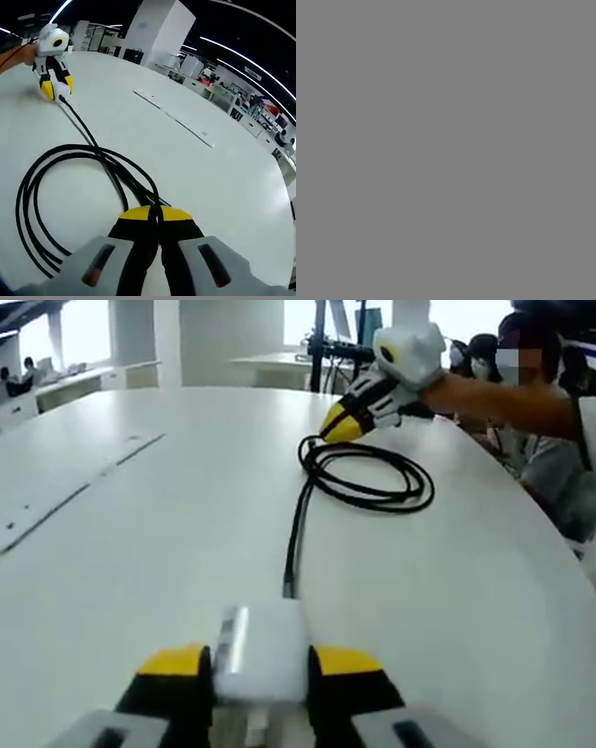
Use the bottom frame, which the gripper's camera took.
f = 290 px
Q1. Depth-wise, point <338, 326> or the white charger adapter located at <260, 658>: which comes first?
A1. The white charger adapter located at <260, 658>

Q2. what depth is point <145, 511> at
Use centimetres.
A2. About 22.0 centimetres

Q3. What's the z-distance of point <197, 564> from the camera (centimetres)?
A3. About 18.0 centimetres

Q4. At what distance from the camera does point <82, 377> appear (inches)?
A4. About 72.8 inches

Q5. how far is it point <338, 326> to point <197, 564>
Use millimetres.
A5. About 821 millimetres

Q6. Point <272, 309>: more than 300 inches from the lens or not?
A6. No

